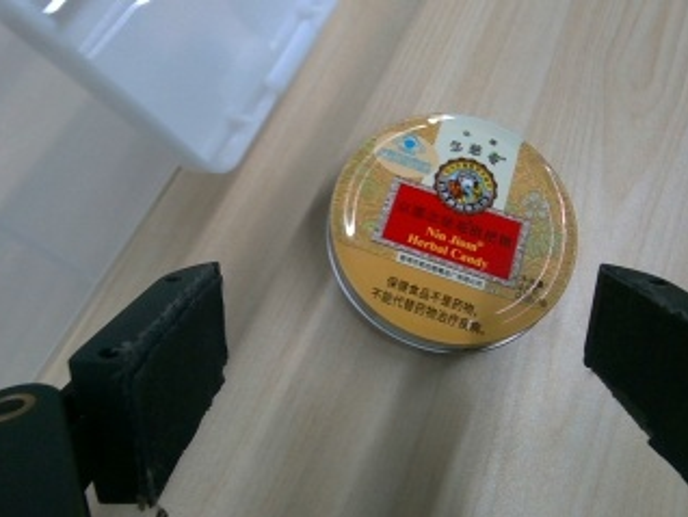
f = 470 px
The round tin is approximately 7 cm in width.
The round tin has a depth from the camera of 13 cm.
